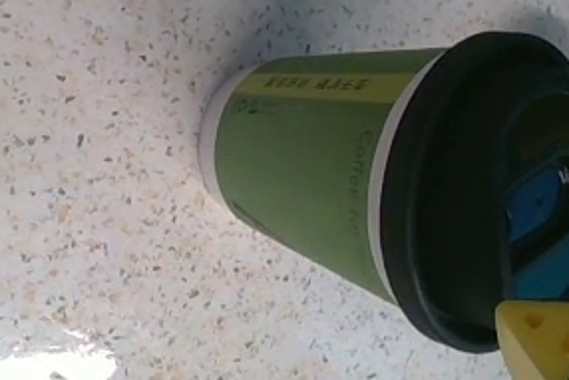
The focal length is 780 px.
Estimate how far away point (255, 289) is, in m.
0.308
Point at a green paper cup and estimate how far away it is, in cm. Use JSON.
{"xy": [444, 176], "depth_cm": 18.9}
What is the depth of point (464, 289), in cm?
18.9
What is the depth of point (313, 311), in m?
0.328
